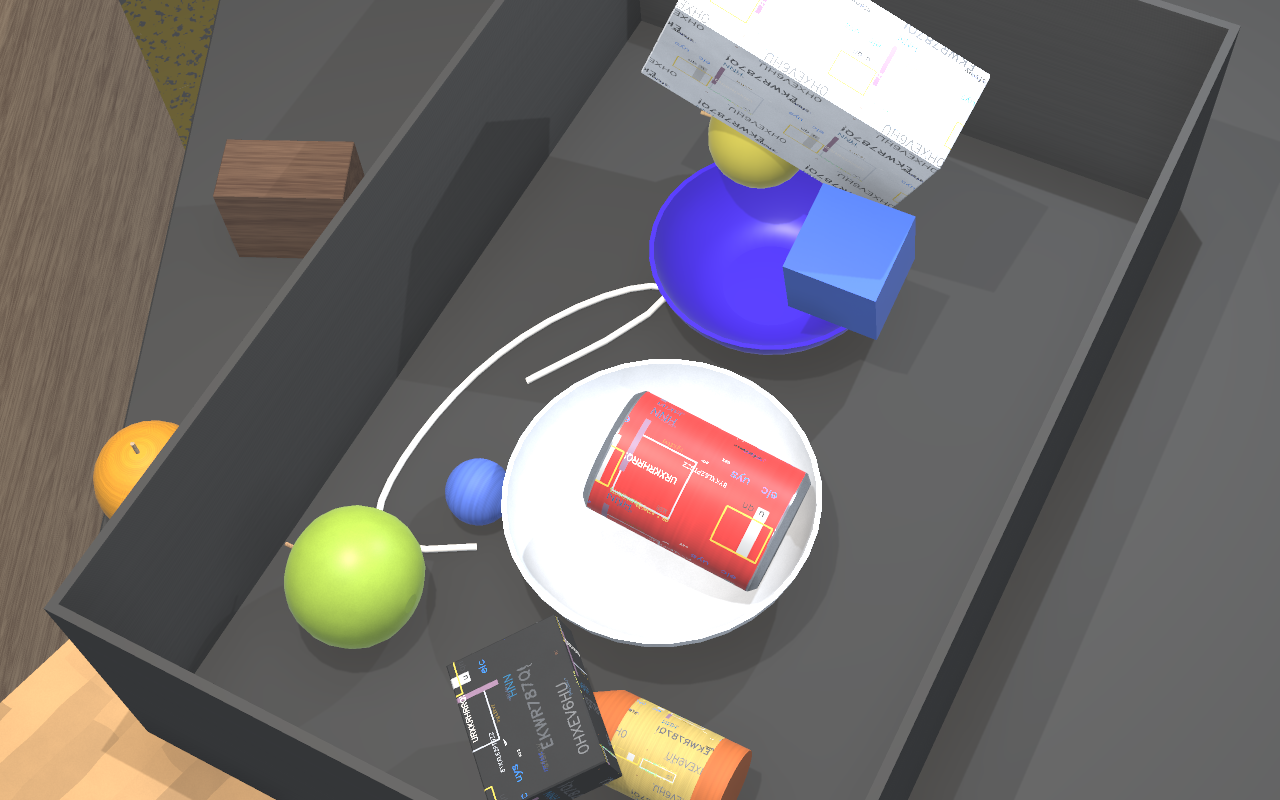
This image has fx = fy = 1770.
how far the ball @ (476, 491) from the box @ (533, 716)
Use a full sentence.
The Euclidean distance from the ball @ (476, 491) to the box @ (533, 716) measures 16 cm.

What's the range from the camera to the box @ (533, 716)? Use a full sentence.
The box @ (533, 716) lies at roughly 92 cm from the camera.

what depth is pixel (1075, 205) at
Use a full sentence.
Pixel (1075, 205) sits 115 cm from the camera.

